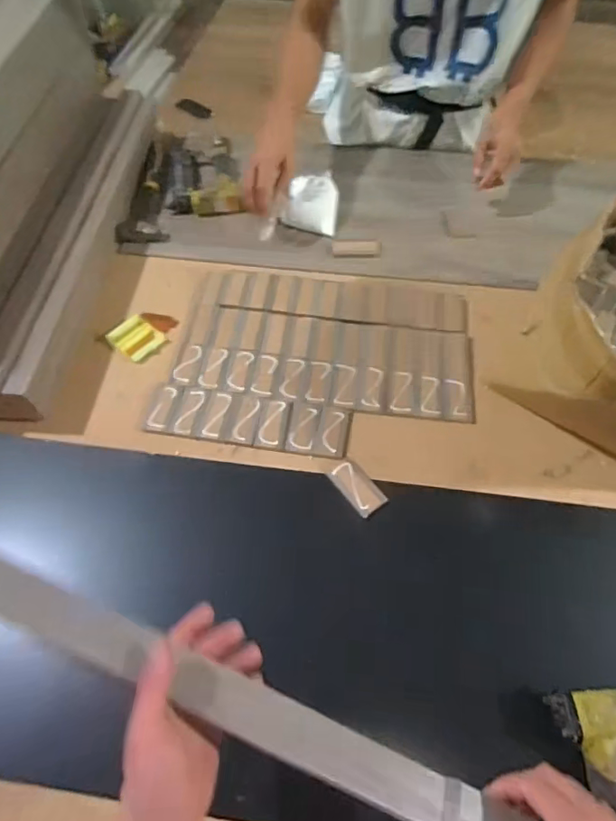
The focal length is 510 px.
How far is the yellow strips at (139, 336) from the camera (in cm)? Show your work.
Opposite edges: (120, 323), (153, 354)
True span ≈ 7.1 cm
Span in pixels = √((153 − 120)² + (354 − 323)²) = 45 px
Depth = focal length × true span / span in pixels = 510 × 7.1 / 45 = 80.5 cm
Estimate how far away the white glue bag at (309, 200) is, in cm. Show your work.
Opposite edges: (327, 171), (327, 237)
True span ≈ 11.8 cm
Span in pixels = 237 − 171 = 66 px
Depth = focal length × true span / span in pixels = 510 × 11.8 / 66 = 91.2 cm
